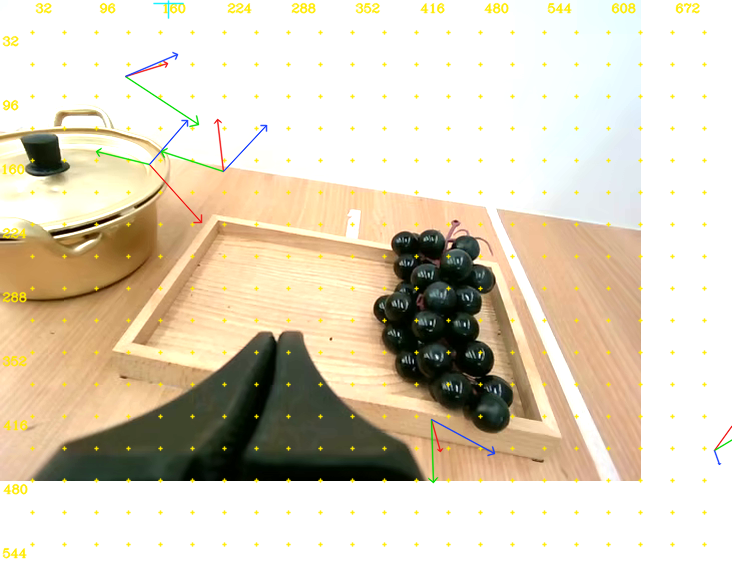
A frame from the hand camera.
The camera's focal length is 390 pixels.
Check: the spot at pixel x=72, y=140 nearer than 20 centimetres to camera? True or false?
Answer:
False
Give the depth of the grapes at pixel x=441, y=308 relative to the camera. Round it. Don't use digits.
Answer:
Twenty-four centimetres
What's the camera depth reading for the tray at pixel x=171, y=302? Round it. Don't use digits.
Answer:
Twenty-eight centimetres
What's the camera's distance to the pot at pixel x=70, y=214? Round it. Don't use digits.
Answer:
Twenty-five centimetres
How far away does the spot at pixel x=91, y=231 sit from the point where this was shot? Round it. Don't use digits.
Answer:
Twenty-five centimetres
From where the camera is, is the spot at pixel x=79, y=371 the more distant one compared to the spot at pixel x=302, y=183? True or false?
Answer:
False
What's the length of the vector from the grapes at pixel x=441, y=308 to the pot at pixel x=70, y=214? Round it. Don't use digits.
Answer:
Twenty-five centimetres
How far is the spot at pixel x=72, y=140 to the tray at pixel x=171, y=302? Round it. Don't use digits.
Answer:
Nineteen centimetres
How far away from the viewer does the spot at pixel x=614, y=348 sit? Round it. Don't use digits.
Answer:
Thirty centimetres
